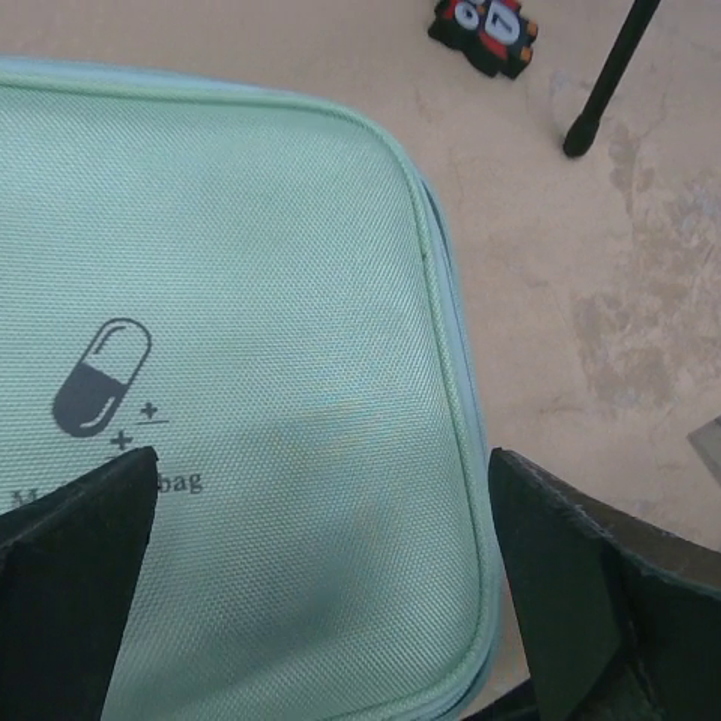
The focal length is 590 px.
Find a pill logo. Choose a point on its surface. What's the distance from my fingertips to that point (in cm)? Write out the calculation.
Where the fingertips would meet: pixel (321, 462), depth ≈ 14.8 cm
Pill logo: pixel (89, 398), depth ≈ 16.5 cm
Forward = object depth - fingertip depth = 16.5 - 14.8 = 1.7 cm
Right of the fingertips ≈ -6.7 cm
Down from the fingertips ≈ -1.5 cm
Distance = √(forward² + right² + down²) = √(1.7² + (-6.7)² + (-1.5)²) = 7.1 cm
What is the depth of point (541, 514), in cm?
10.7
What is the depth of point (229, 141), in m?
0.200
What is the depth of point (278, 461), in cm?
17.8
